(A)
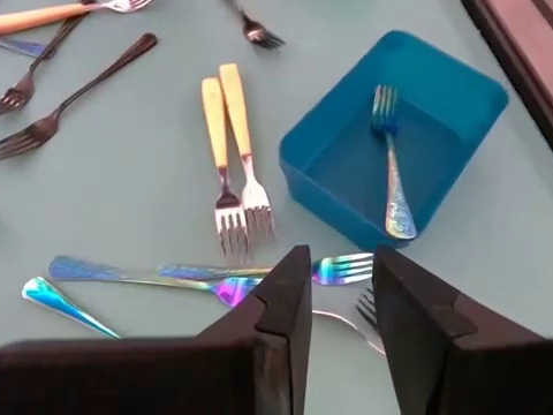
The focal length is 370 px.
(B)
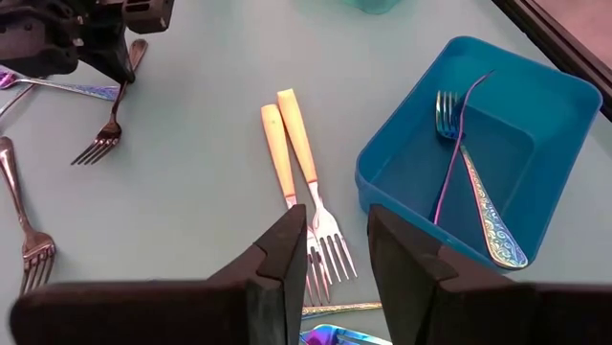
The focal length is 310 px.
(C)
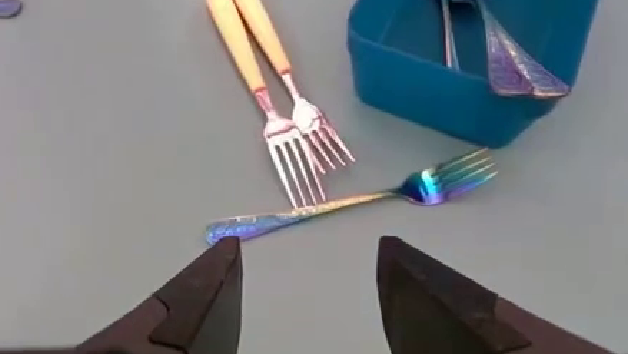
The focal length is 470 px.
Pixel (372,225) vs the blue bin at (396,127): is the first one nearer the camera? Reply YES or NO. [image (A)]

YES

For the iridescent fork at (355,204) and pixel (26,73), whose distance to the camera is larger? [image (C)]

Pixel (26,73)

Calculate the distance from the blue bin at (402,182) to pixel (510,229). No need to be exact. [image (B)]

9 cm

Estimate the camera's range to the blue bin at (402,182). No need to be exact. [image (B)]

28 cm

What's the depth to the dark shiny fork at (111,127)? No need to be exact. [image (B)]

33 cm

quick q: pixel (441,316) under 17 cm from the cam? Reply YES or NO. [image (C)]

YES

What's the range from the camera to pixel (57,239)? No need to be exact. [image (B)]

28 cm

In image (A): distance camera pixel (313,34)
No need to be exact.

43 cm

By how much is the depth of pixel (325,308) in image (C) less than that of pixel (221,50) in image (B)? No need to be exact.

13 cm

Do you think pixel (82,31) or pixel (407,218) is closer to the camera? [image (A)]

Pixel (407,218)

